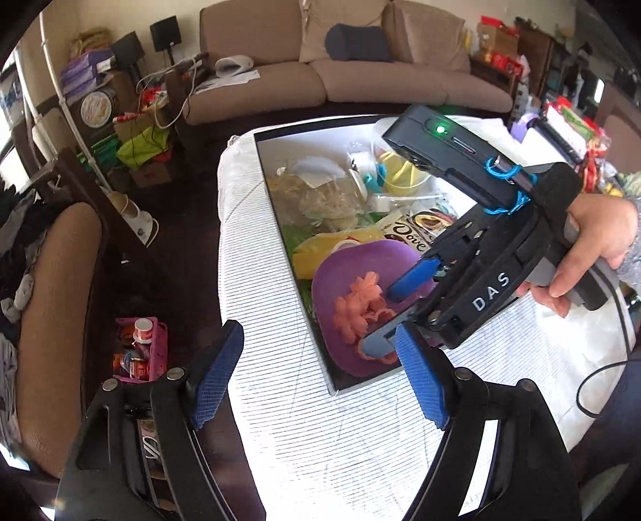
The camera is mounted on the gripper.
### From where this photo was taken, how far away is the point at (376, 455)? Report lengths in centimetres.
19.0 cm

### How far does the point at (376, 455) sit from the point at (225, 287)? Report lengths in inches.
10.8 in

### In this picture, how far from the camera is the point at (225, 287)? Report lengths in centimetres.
31.1 cm

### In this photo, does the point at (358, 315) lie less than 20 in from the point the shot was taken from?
yes

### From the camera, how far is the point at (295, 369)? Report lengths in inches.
9.7 in

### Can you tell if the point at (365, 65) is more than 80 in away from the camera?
no

